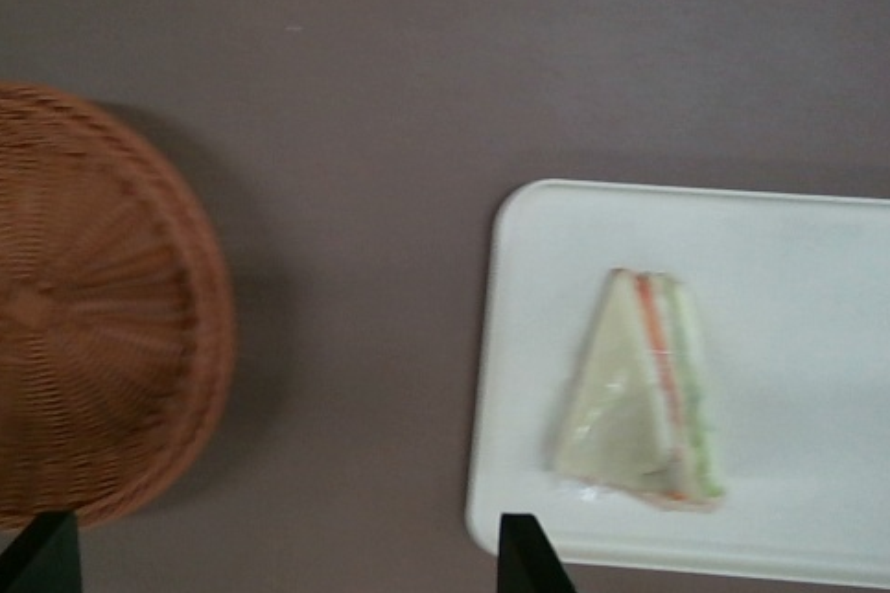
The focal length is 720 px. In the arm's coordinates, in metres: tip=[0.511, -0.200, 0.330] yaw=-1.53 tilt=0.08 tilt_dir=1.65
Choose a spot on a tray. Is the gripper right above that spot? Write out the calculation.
Tray: pixel (811, 288)
Going straight down, the gripper lands at: (365, 290)
Gap right in the image ≈ 0.287 m
Gap up in the image ≈ 0.003 m
Image right, in the arm's axes = (cos(yaw), sin(yaw)) = (cos(-1.53), sin(-1.53)) = (0.041, -0.999)
Image up, in the arm's axes = (-sin(yaw), cos(yaw)) = (0.999, 0.041)
Move = gap right * image right + gap up * image up = 0.287 * (0.041, -0.999) + 0.003 * (0.999, 0.041) = (0.015, -0.287) m
New position = tip + move = (0.511, -0.200) + (0.015, -0.287) = (0.526, -0.487) m
Distance to move = sqrt(0.015^2 + (-0.287)^2) = 0.287 m
Lined up (within 0.02 m)? 0.287 >= 0.02, so no
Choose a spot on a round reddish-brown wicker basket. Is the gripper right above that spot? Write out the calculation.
Round reddish-brown wicker basket: pixel (13, 293)
Going straight down, the gripper lands at: (365, 290)
Gap right in the image ≈ -0.238 m
Gap up in the image ≈ 0.000 m
Image right, in the arm's axes = (cos(yaw), sin(yaw)) = (cos(-1.53), sin(-1.53)) = (0.041, -0.999)
Image up, in the arm's axes = (-sin(yaw), cos(yaw)) = (0.999, 0.041)
Move = gap right * image right + gap up * image up = -0.238 * (0.041, -0.999) + 0.000 * (0.999, 0.041) = (-0.010, 0.238) m
New position = tip + move = (0.511, -0.200) + (-0.010, 0.238) = (0.501, 0.038) m
Distance to move = sqrt((-0.010)^2 + 0.238^2) = 0.238 m
Lined up (within 0.02 m)? 0.238 >= 0.02, so no
